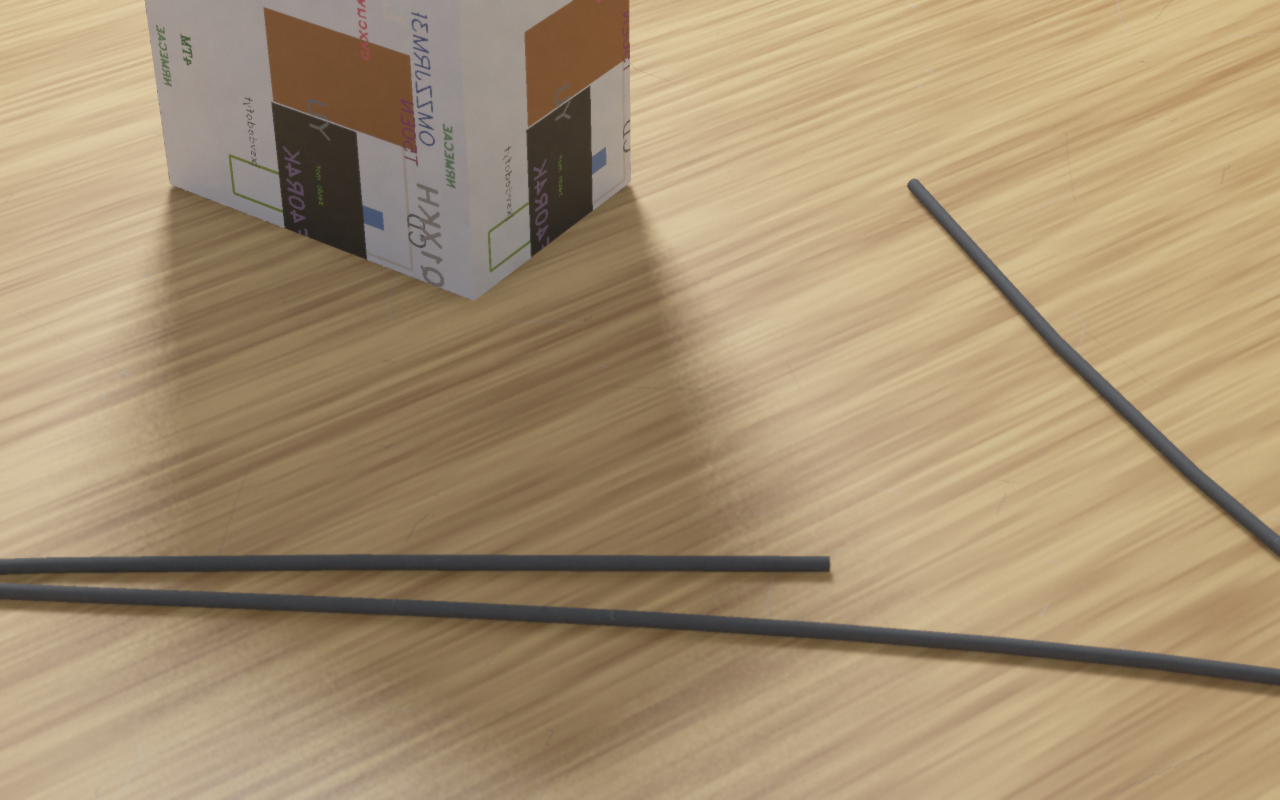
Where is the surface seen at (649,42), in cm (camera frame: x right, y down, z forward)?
(0.2, -9.2, 63.0)

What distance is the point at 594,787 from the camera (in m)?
0.41

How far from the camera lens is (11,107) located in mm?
604

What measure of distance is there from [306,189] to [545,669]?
155 mm

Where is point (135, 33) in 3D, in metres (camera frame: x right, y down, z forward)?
(-0.131, -0.095, 0.636)

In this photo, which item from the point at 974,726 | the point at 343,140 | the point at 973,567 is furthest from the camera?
the point at 343,140

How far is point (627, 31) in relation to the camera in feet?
1.80

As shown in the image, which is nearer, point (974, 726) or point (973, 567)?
point (974, 726)

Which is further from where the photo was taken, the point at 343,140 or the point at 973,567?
the point at 343,140

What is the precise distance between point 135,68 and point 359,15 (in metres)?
0.13

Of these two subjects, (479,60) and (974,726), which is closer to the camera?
(974,726)

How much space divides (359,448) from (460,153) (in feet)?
0.22

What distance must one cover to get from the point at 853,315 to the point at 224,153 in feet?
0.48

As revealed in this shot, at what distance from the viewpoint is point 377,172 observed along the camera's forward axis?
1.735 ft

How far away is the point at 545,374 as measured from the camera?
510 mm

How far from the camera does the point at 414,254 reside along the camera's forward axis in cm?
53.5

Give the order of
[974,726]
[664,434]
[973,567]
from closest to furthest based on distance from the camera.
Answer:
[974,726], [973,567], [664,434]

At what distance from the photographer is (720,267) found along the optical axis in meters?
0.54

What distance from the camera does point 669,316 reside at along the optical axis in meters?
0.53

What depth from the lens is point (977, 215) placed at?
56.1 centimetres

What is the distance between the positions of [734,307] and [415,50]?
89 millimetres

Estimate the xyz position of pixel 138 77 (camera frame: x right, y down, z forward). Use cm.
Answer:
(-12.6, -8.1, 61.6)

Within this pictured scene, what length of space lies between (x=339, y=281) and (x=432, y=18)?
7.1 centimetres
